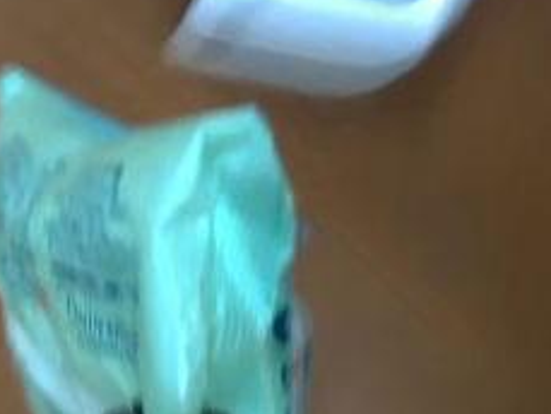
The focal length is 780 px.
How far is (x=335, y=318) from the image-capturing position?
1.080 feet

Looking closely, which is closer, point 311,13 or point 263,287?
point 263,287

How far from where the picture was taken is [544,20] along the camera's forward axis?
1.195ft

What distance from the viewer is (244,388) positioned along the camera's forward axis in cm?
9.9

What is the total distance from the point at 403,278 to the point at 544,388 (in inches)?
3.45

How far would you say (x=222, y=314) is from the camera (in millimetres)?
96

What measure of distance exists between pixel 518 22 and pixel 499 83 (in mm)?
29

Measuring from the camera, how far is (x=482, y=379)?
0.357 meters

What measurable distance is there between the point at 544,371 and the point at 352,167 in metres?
0.131

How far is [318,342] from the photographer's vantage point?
0.327m

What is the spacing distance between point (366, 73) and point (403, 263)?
0.084 m

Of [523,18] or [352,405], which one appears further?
[523,18]

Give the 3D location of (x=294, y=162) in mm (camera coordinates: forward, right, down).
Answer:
(320, 7, -18)

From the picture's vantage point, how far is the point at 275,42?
0.281 meters

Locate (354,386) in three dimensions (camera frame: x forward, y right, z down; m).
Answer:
(0.334, 0.031, 0.073)

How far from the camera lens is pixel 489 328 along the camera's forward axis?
357 millimetres

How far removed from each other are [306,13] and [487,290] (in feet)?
0.526

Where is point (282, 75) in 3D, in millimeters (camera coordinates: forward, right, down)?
(310, 2, -52)

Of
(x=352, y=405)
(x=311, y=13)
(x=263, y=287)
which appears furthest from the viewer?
(x=352, y=405)

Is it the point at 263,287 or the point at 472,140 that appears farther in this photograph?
the point at 472,140

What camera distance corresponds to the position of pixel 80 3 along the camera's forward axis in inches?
11.21

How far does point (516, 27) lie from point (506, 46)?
0.034ft

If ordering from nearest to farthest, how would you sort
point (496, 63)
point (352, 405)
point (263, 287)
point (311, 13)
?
point (263, 287) → point (311, 13) → point (352, 405) → point (496, 63)
